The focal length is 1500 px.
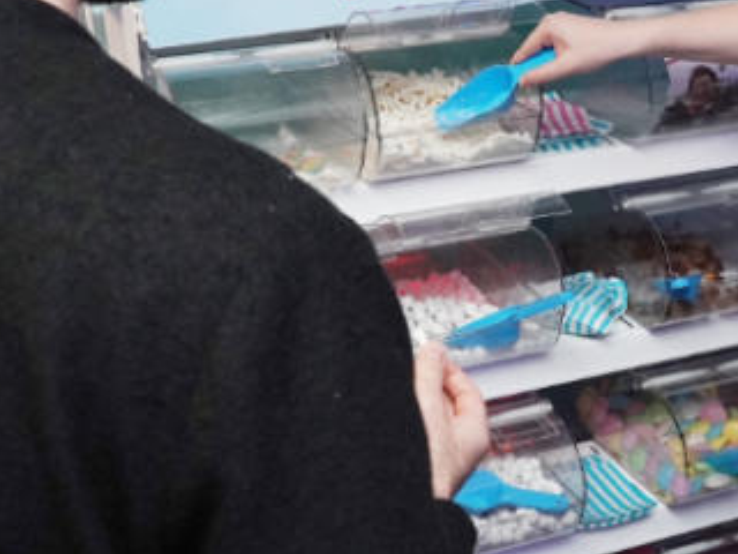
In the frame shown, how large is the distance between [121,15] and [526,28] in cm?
58

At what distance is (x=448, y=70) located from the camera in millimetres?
2269

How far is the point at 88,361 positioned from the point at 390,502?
21 centimetres

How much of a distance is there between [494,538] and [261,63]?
75 cm

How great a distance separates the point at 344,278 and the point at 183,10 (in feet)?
3.57

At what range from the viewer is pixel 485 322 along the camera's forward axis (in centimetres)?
209

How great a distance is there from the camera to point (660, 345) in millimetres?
2246

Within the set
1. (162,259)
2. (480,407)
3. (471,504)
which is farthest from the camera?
(471,504)

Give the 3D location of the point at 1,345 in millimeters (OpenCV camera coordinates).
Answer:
(-217, 42, 957)

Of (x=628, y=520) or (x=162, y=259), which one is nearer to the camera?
(x=162, y=259)

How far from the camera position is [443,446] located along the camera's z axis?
1.37 metres

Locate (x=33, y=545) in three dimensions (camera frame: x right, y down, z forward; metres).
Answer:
(-0.21, 0.17, 1.00)

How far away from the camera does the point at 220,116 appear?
84.7 inches

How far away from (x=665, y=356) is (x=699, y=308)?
111mm

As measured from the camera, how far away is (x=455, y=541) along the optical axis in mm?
1161

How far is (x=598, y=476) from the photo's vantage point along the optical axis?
2330 mm

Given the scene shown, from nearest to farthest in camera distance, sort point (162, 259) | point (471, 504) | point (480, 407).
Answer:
1. point (162, 259)
2. point (480, 407)
3. point (471, 504)

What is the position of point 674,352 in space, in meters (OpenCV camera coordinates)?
(0.46, 0.11, 2.25)

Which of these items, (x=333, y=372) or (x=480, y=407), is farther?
(x=480, y=407)

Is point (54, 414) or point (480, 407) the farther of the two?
point (480, 407)

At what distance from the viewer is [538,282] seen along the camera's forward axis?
7.31 ft

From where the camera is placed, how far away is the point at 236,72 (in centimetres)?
212

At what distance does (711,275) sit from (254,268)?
1.52m
